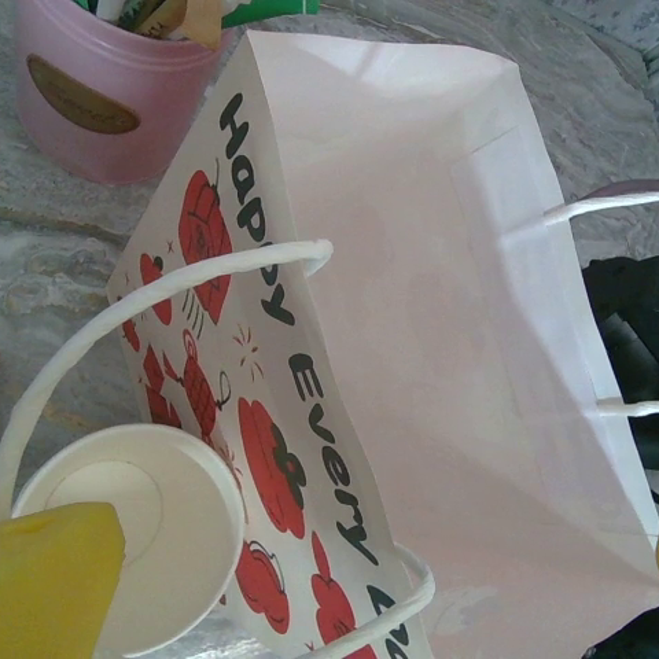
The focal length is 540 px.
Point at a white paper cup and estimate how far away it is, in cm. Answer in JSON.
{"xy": [172, 490], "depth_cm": 29.8}
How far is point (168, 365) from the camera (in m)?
0.284
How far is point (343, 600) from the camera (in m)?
0.174
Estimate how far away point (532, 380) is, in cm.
22.6
